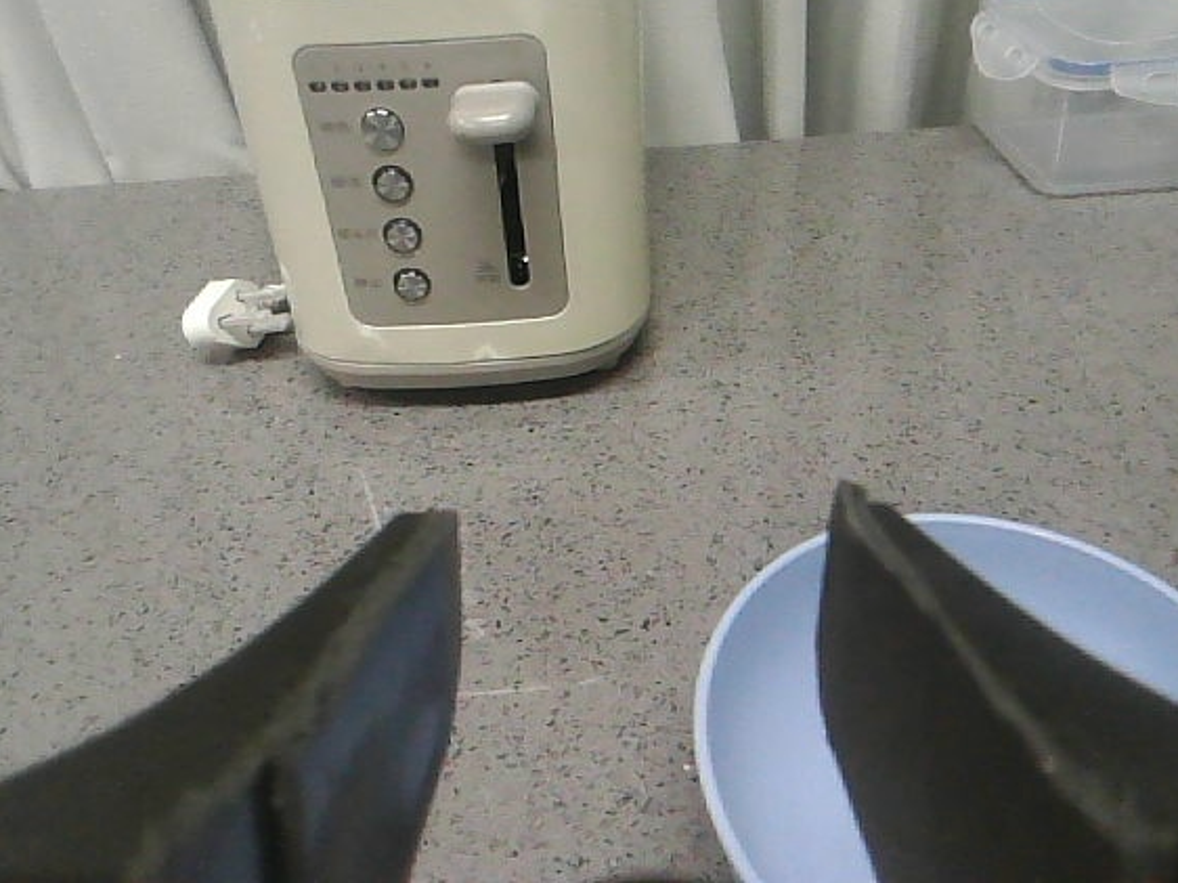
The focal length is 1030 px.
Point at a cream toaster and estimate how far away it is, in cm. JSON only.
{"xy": [430, 32], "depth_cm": 33.3}
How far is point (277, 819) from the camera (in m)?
0.07
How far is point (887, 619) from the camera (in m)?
0.10
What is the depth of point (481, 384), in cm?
41.6
